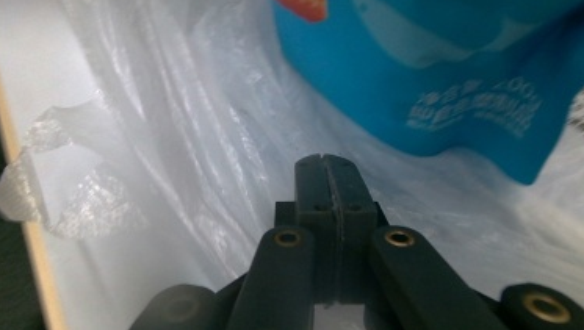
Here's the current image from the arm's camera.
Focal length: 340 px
Query: dist the pouch at [445, 46] to the surface at [426, 16] (centimeters)?
Result: 0.8 centimetres
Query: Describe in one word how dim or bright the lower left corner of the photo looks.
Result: Dark
Query: quick q: the surface at [162, 249] under 16 centimetres from the cam? Reply YES or NO.
Result: YES
Query: Quick one: depth of the pouch at [445, 46] (centimeters)?
Result: 7.0 centimetres
Query: What's the distance to the surface at [426, 16] from the camera position (centimeters)?
Result: 6.6 centimetres
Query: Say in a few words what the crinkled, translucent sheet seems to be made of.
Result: Thin clear plastic
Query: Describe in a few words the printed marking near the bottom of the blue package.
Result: Pale, blurry lines of text
